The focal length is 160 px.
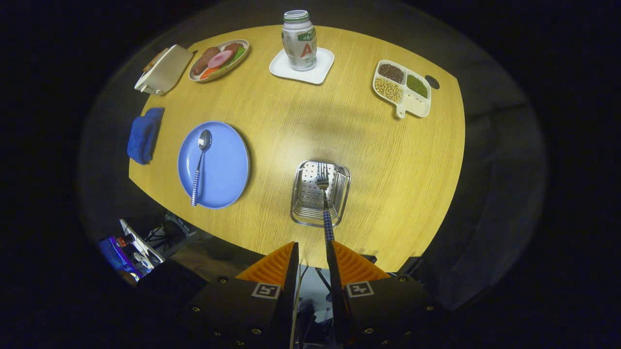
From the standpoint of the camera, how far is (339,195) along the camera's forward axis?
0.991 ft

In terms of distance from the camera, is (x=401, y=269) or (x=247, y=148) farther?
(x=401, y=269)

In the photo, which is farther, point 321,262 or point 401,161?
point 321,262

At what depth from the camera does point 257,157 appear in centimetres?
30.4

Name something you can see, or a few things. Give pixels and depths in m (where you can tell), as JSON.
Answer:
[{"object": "blue plate", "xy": [228, 165], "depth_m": 0.299}, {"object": "blue cloth", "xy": [143, 135]}, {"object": "bottle", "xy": [300, 41]}, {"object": "wire cutlery holder", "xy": [339, 194]}, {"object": "spoon", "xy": [200, 165], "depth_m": 0.295}, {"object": "white box", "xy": [164, 70]}]

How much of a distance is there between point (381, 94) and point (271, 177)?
12.12 inches

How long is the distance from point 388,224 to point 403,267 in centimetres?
19.5

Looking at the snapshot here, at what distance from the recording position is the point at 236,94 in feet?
0.93

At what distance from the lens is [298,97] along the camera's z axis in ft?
0.93

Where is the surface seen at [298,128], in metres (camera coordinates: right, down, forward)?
(-0.030, -0.118, 0.294)

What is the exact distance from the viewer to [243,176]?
289 millimetres

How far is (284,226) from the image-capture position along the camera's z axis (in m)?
0.32

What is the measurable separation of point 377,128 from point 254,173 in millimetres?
272

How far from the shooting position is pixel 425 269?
1.041ft

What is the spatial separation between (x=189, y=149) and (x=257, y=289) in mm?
377

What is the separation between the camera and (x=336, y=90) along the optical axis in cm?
28.0

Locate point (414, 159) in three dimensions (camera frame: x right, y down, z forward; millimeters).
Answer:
(220, -55, 298)
